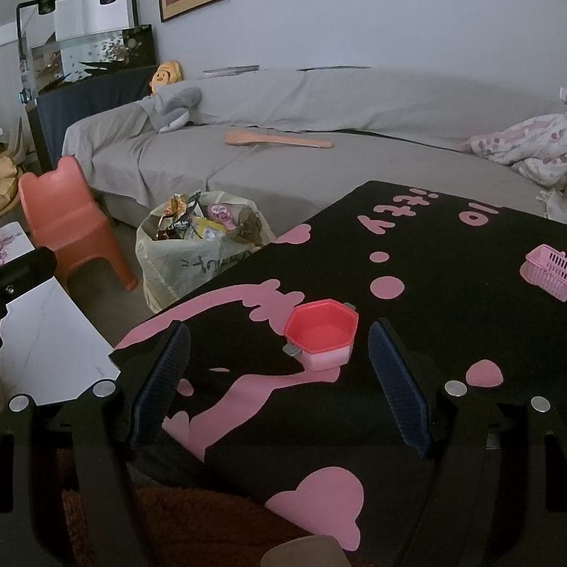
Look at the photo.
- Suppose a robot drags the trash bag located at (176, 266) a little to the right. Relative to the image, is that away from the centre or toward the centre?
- Toward the centre
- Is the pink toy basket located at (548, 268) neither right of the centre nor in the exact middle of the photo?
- No
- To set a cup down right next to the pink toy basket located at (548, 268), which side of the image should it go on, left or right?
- Right
